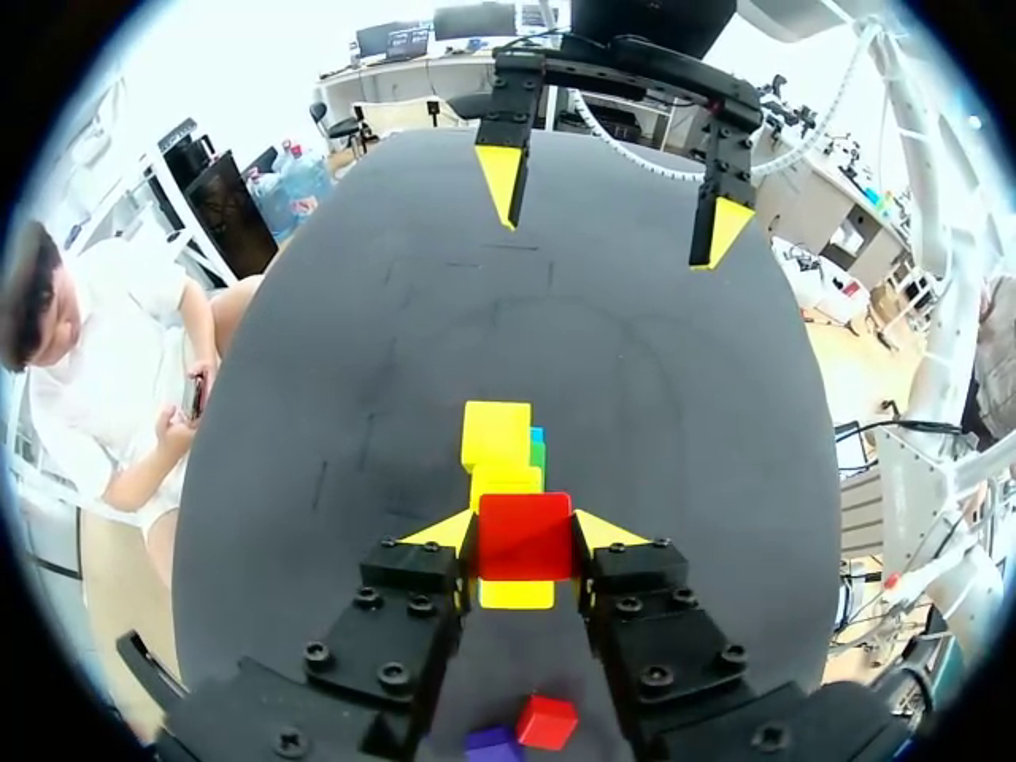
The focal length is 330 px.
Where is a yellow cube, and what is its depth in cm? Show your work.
Pixel: (496, 427)
Edge pixels: (463, 436), (529, 438)
Size in pixels = sqrt((529 - 463)^2 + (438 - 436)^2) = 66 px
Physical size ≈ 3.0 cm
Depth = focal length * physical size / size in pixels = 330 * 3.0 / 66 = 15.0 cm
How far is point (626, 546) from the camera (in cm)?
8.0
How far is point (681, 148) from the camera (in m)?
2.07
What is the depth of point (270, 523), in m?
0.20
